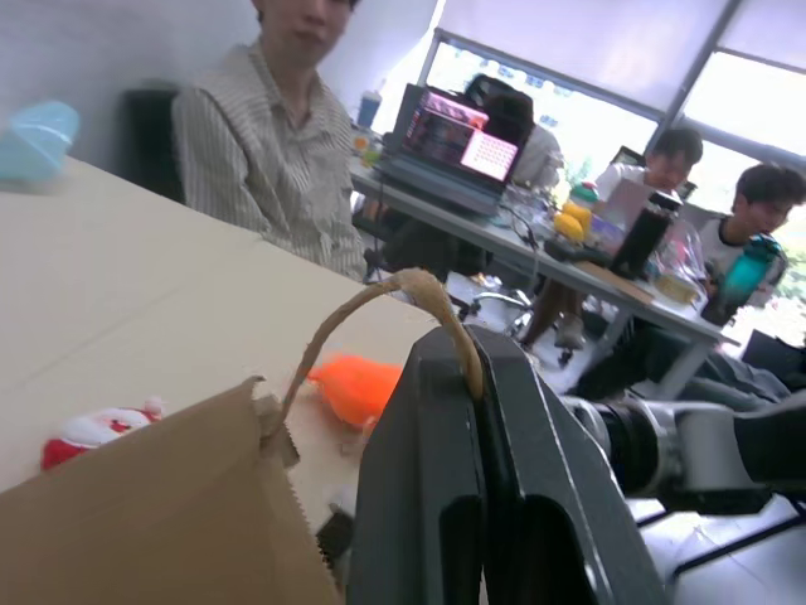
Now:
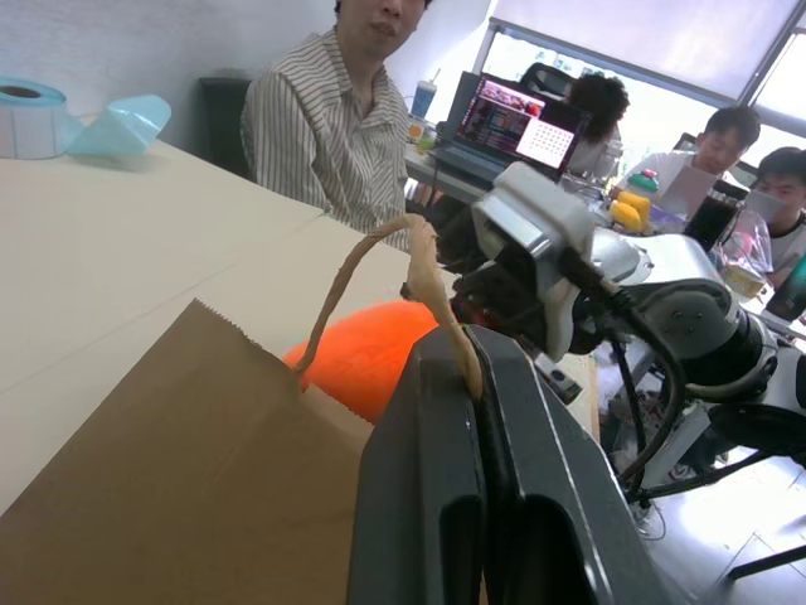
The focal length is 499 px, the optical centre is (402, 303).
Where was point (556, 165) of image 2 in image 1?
[500, 177]
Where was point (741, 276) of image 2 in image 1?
[676, 284]
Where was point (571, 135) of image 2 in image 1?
[514, 148]
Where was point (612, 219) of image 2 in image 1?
[556, 231]
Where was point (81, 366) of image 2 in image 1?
out of view
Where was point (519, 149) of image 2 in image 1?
[464, 161]
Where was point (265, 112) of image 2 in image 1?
[194, 128]
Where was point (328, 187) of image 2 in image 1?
[263, 204]
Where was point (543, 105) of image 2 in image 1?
[486, 117]
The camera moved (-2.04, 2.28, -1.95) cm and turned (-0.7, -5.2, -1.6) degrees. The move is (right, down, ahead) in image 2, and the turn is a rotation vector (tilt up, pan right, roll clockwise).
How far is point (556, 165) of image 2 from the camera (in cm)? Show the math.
Match in image 1: (500, 177)
Lens distortion: small
Corrected for the turn = (500, 177) rotated by (0.7, 5.2, 1.6) degrees = (552, 171)
Disparity in y = 171 - 165 = 6 px, too small to triangulate
Depth by eye ≈ 121.0 cm
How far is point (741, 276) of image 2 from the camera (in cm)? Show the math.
Match in image 1: (676, 284)
Lens distortion: small
Corrected for the turn = (676, 284) rotated by (0.7, 5.2, 1.6) degrees = (739, 285)
Disparity in y = 285 - 276 = 9 px, too small to triangulate
Depth by eye ≈ 102.0 cm
